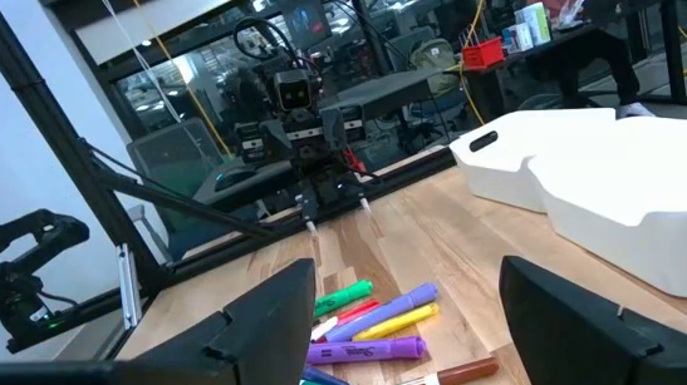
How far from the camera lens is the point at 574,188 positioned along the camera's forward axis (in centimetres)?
44.2

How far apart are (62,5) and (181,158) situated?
132.9 cm

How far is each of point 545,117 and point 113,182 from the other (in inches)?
26.94

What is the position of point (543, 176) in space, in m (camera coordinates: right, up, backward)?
(0.208, 0.017, -0.411)

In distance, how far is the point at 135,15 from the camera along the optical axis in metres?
2.901

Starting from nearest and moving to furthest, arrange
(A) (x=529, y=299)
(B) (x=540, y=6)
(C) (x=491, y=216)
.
(A) (x=529, y=299) < (C) (x=491, y=216) < (B) (x=540, y=6)

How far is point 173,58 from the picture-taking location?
10.011 feet

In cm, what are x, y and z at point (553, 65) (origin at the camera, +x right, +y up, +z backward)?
(144.0, 87.0, -271.2)

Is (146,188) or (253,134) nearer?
(253,134)

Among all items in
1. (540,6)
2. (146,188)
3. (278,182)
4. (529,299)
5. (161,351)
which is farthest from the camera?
(540,6)

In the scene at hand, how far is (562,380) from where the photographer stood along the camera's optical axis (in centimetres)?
7.4

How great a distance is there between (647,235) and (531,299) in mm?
272

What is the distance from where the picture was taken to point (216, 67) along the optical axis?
3.112 metres

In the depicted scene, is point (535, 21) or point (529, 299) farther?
point (535, 21)

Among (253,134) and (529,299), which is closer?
(529,299)

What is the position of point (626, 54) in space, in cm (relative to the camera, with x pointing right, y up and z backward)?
(197.3, 96.6, -271.7)

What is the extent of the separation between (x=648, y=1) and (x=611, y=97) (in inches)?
26.24

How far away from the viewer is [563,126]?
0.547 meters

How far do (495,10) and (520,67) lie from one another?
498 mm

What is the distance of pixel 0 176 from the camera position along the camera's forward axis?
1.979 metres

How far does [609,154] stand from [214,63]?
3081 mm

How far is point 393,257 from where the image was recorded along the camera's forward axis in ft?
1.697

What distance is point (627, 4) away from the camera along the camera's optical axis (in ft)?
8.360
